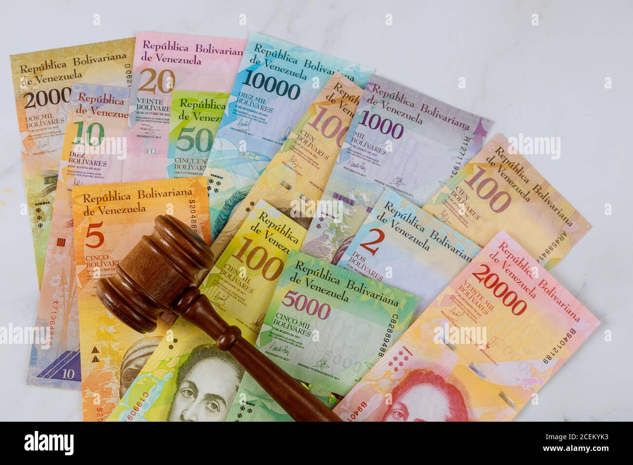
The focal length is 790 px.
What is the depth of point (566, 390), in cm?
41.0
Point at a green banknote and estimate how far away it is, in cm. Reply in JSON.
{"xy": [323, 332], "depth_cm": 40.3}
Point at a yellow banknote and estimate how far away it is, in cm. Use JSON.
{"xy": [476, 345], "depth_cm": 40.3}
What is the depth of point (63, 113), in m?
0.415
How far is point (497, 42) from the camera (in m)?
0.411
